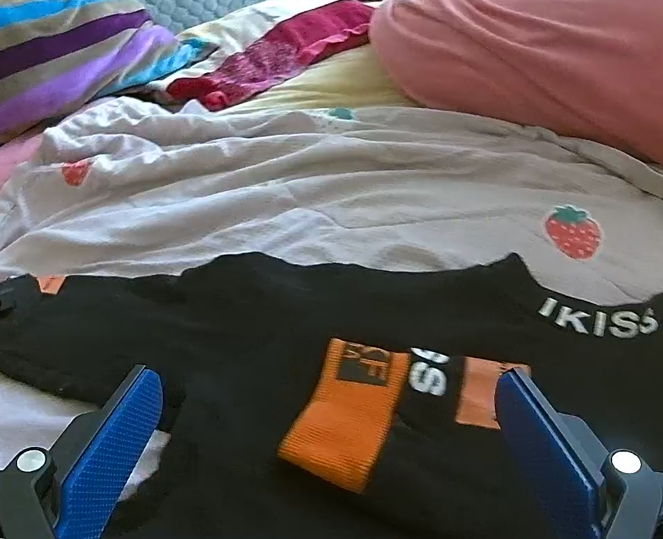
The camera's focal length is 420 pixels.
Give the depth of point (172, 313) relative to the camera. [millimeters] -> It's roughly 304 mm from the lens.
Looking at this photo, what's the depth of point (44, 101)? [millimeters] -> The depth is 500 mm.
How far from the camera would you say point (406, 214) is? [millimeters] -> Looks like 378 mm.
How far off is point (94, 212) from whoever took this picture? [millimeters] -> I'd estimate 446 mm.
